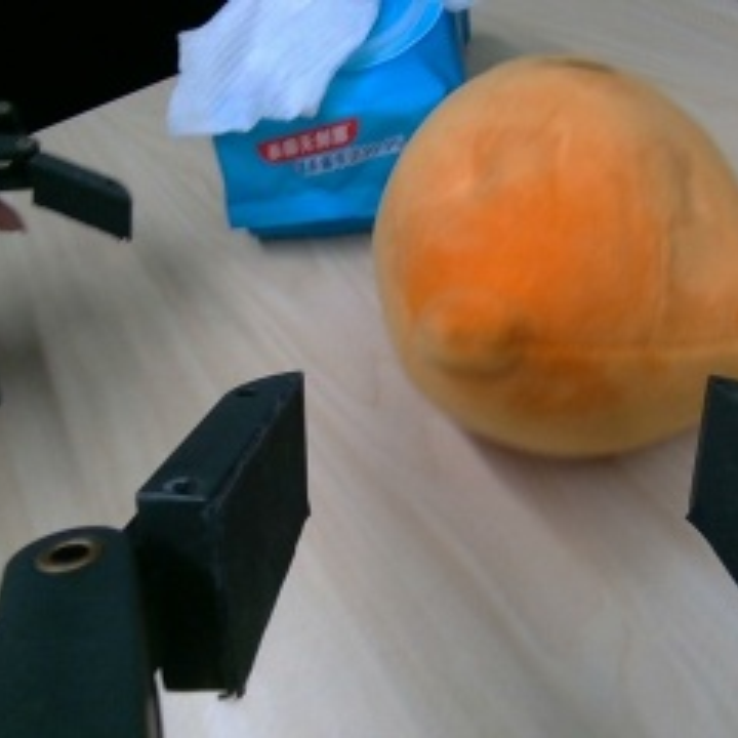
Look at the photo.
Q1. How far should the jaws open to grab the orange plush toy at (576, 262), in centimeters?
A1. 10.9 centimeters

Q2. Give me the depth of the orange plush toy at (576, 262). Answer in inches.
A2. 6.5 inches

